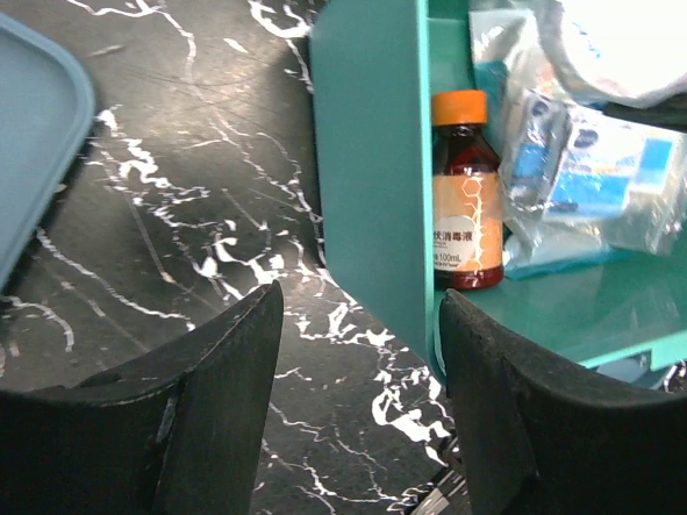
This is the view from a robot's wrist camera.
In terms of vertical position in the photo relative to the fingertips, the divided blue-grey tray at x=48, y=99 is further up.
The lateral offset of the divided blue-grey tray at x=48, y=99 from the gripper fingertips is 131 mm left.
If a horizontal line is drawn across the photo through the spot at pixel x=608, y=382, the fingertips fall above it.
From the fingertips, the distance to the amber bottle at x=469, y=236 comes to 75 mm.
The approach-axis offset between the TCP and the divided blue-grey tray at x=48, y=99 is 84 mm.
